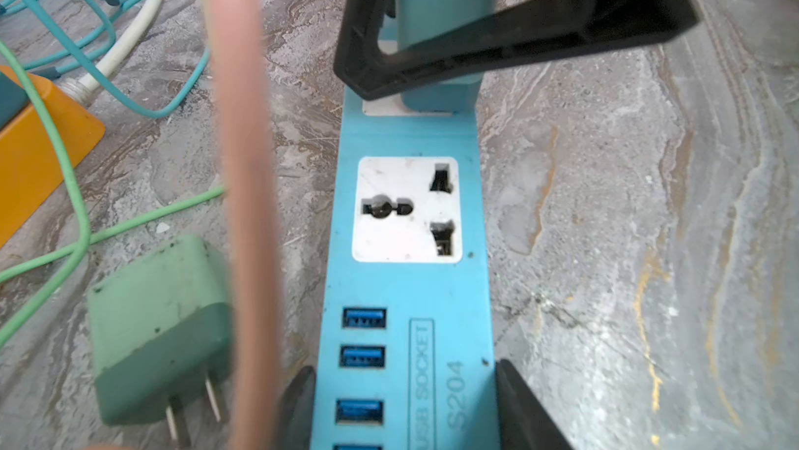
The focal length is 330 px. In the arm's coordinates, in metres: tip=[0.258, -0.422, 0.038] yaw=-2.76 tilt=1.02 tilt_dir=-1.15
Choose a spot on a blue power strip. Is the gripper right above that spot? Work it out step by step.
Blue power strip: at (445, 296)
Spot straight below the gripper: (404, 376)
Offset right in the picture ~ 0.013 m
Offset up in the picture ~ 0.017 m
Picture right, in the arm's axes = (cos(yaw), sin(yaw)) = (cos(-2.76), sin(-2.76)) = (-0.928, -0.372)
Picture up, in the arm's axes = (-sin(yaw), cos(yaw)) = (0.372, -0.928)
Move = offset right * picture right + offset up * picture up = 0.013 * (-0.928, -0.372) + 0.017 * (0.372, -0.928) = (-0.006, -0.021) m
New position = tip + move = (0.258, -0.422) + (-0.006, -0.021) = (0.252, -0.443) m
Distance to move = sqrt((-0.006)**2 + (-0.021)**2) = 0.022 m
Lined up (within 0.02 m)? 0.022 >= 0.02, so no
